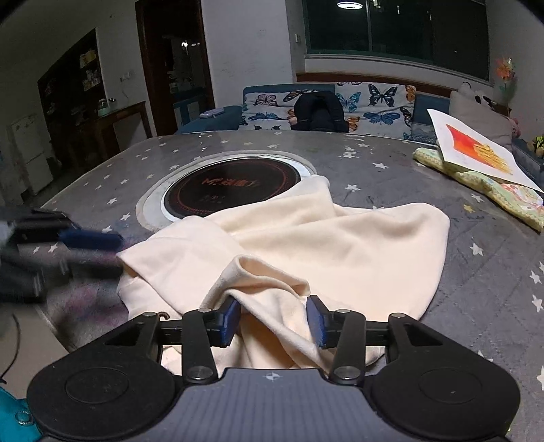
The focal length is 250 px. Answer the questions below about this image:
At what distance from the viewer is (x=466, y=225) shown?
0.902 feet

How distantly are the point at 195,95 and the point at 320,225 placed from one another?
3812 mm

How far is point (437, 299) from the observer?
197 millimetres

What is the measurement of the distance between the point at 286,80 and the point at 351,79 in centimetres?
58.9

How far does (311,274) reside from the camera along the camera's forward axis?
0.674 ft

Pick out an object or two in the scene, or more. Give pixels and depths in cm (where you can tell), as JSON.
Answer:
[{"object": "cream garment", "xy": [326, 248], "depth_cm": 21.7}, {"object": "folded patterned cloth", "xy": [493, 190]}, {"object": "round dark cooktop", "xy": [231, 187], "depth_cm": 42.0}, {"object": "grey star-patterned worktop", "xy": [391, 170], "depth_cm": 41.9}]

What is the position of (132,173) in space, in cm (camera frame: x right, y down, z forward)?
(-35.4, -16.4, 54.6)

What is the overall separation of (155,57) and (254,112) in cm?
161.4

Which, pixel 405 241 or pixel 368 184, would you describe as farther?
pixel 368 184

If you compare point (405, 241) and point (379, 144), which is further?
point (379, 144)

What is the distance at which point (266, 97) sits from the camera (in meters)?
1.79

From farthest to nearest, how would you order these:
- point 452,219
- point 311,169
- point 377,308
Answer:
point 311,169, point 452,219, point 377,308

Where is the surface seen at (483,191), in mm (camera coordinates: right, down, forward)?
(376, -86, 332)

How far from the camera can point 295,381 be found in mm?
54

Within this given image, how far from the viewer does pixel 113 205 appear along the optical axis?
1.364 ft

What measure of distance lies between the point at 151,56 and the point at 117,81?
59.9 centimetres

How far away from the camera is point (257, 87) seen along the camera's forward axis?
1.84 metres

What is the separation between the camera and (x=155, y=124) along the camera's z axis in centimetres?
246.3
